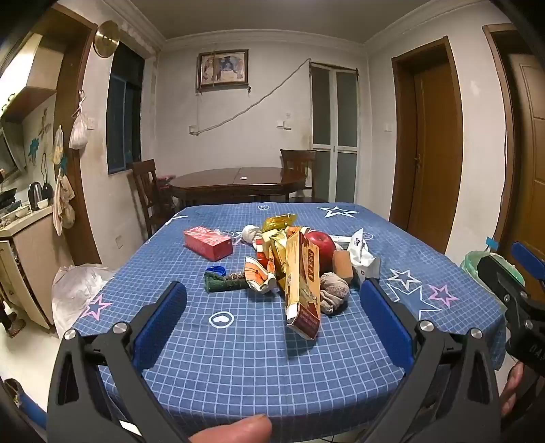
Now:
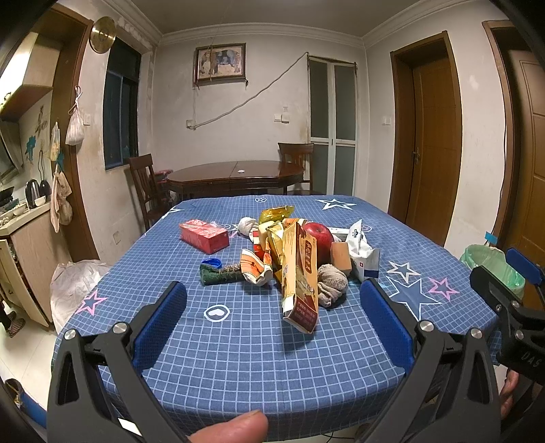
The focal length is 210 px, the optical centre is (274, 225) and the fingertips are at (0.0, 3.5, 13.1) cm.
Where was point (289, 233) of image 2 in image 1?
[293, 242]
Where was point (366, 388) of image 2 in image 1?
[367, 392]
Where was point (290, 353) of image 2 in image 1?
[293, 358]
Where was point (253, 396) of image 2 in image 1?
[257, 399]
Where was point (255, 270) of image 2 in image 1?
[259, 278]
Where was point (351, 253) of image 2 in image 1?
[353, 261]
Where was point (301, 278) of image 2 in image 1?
[304, 286]
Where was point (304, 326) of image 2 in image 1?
[307, 333]
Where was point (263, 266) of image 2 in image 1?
[267, 274]
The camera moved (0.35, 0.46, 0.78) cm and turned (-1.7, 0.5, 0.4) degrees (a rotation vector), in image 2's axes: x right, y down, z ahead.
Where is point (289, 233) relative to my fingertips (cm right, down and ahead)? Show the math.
Match in image 1: (293, 242)
Lens distortion: small
Without the rotation = (293, 242) rotated by (1.7, -0.5, -0.4) degrees = (291, 236)
Shift in y = 236 - 233 = 3 px, too small to triangulate
Depth ≈ 30.5 cm
Right of the camera = (x - centre x) × depth / focal length = (289 - 274) × 30.5 / 210 = 2.2 cm
Down from the camera = (y - centre y) × depth / focal length = (233 - 225) × 30.5 / 210 = 1.2 cm
Offset = (right, down, depth) - fingertips = (2.2, 1.2, 30.5) - (0.0, 3.5, 13.1) = (2.2, -2.3, 17.4) cm
Between the fingers? no
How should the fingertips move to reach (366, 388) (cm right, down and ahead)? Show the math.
Match in image 1: (367, 392)
Lens distortion: too large to triangulate
Depth ≈ 14.7 cm
Right of the camera ≈ 9.3 cm
Down from the camera ≈ 16.6 cm
Offset = (right, down, depth) - fingertips = (9.3, 16.6, 14.7) - (0.0, 3.5, 13.1) = (9.3, 13.1, 1.6) cm
Between the fingers? no
